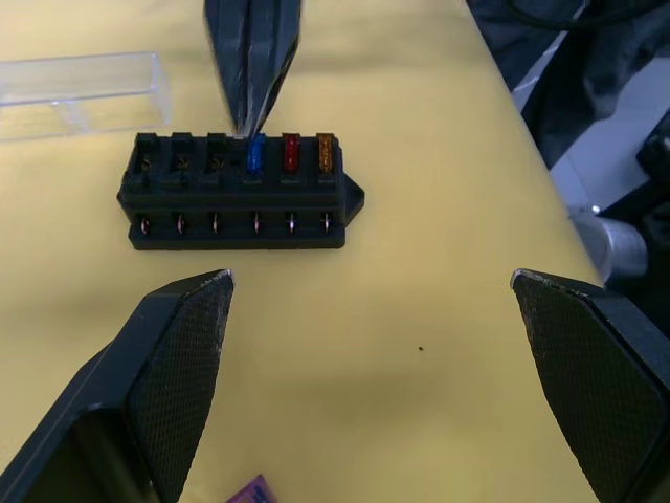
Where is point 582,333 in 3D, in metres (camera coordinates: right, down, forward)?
(0.045, 0.015, 0.074)

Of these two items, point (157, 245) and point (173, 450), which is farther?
point (157, 245)

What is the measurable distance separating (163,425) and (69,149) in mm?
207

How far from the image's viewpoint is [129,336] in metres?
0.064

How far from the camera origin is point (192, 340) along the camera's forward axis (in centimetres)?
7.5

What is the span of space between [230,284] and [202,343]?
2.0 cm

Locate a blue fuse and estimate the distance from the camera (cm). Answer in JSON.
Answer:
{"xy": [254, 155], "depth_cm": 17.1}

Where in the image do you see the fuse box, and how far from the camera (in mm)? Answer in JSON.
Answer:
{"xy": [240, 191], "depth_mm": 165}

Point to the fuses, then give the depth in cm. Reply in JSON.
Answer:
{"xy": [288, 153], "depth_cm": 17.2}

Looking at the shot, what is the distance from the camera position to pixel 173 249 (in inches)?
7.22

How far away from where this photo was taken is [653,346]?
0.205 feet

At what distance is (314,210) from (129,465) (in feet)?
0.412

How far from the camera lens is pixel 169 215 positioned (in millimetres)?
171

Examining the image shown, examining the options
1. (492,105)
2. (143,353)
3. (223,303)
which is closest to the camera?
(143,353)

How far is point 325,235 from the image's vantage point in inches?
7.03

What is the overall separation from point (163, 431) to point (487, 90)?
0.261 m

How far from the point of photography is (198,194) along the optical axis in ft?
0.538

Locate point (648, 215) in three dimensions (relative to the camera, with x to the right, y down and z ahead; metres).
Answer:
(0.280, -0.032, 0.358)

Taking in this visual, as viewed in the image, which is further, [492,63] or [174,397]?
[492,63]

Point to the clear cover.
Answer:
(79, 91)

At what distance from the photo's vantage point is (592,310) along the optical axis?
0.236ft
